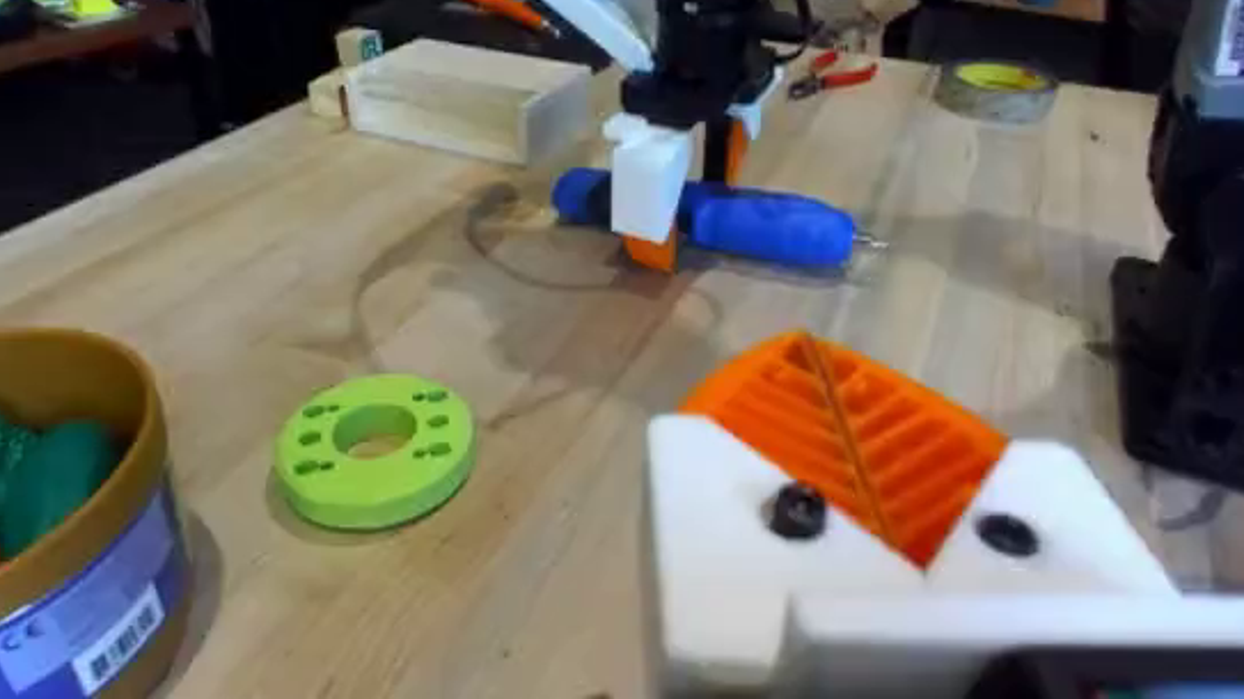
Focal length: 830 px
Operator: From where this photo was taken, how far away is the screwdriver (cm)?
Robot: 52.8 centimeters
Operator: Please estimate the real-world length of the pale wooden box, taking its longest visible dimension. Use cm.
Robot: 21.4 centimeters
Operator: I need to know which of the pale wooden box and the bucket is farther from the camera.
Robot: the pale wooden box
